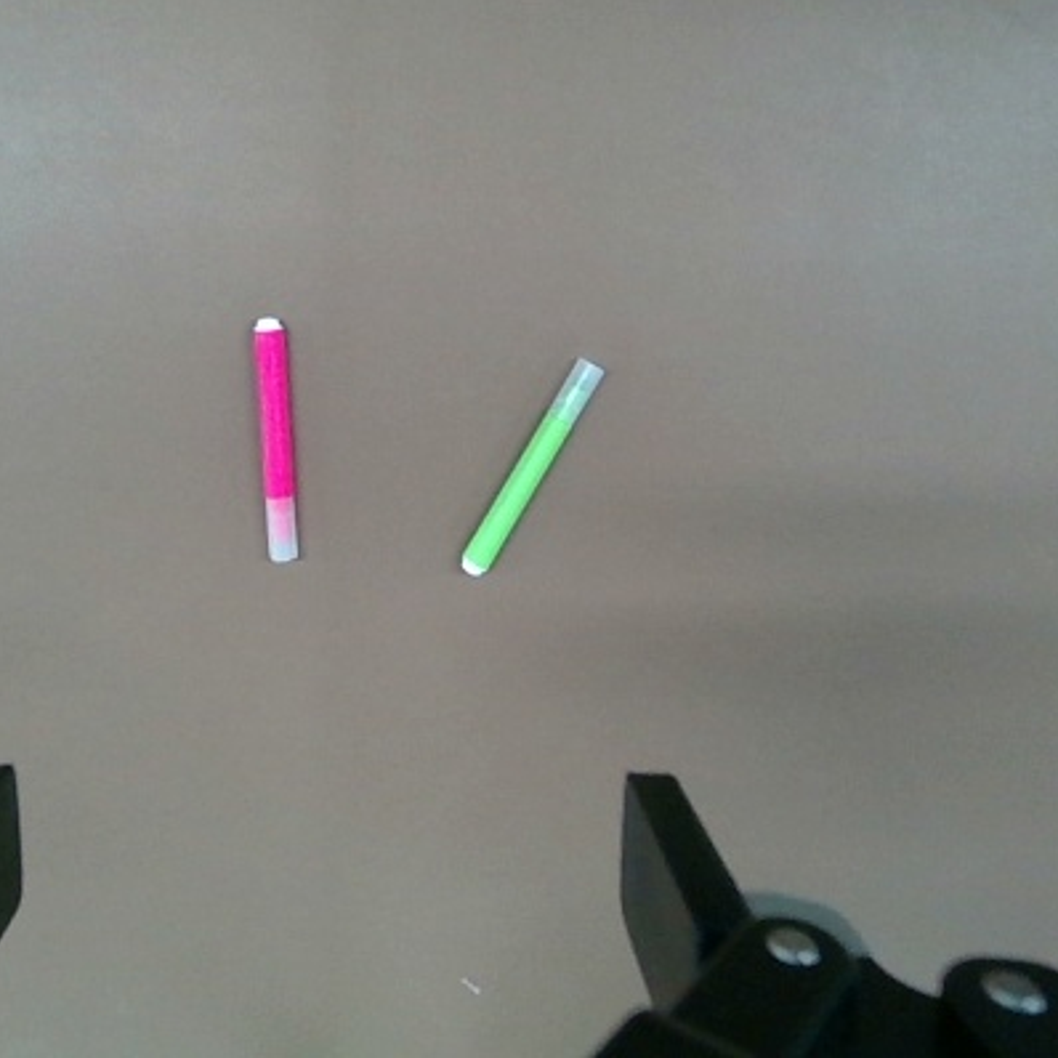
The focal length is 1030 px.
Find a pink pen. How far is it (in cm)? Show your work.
Location: (267, 333)
Edge pixels: (268, 317), (285, 561)
Size in pixels = √((285 − 268)² + (561 − 317)²) = 245 px
Physical size ≈ 13.4 cm
Depth = focal length × physical size / size in pixels = 1030 × 13.4 / 245 = 56.3 cm
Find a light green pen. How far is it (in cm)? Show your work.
Location: (556, 426)
Edge pixels: (470, 572), (591, 365)
Size in pixels = √((591 − 470)² + (572 − 365)²) = 240 px
Physical size ≈ 13.0 cm
Depth = focal length × physical size / size in pixels = 1030 × 13.0 / 240 = 55.8 cm
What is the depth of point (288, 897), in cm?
60.9
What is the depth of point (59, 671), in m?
0.590
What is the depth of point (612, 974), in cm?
61.4
